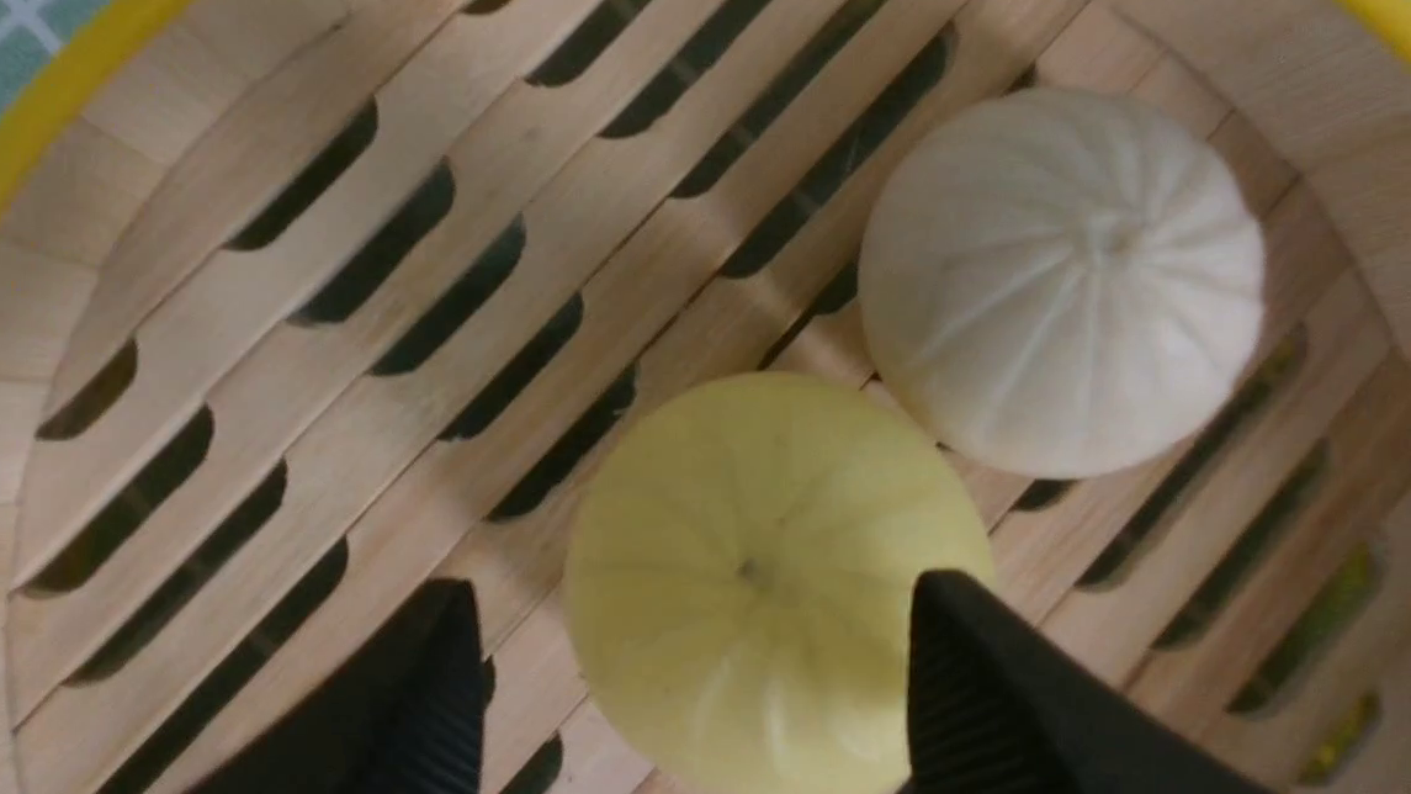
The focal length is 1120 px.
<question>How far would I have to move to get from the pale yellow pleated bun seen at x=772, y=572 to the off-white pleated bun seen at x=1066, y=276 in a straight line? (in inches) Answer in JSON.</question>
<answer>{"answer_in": 2.0}</answer>
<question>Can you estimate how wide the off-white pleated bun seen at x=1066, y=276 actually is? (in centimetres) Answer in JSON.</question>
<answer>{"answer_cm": 5.1}</answer>
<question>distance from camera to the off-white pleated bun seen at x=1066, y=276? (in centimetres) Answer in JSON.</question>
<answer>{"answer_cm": 13.7}</answer>
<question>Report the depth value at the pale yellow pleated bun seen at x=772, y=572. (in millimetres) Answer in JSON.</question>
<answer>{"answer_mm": 133}</answer>
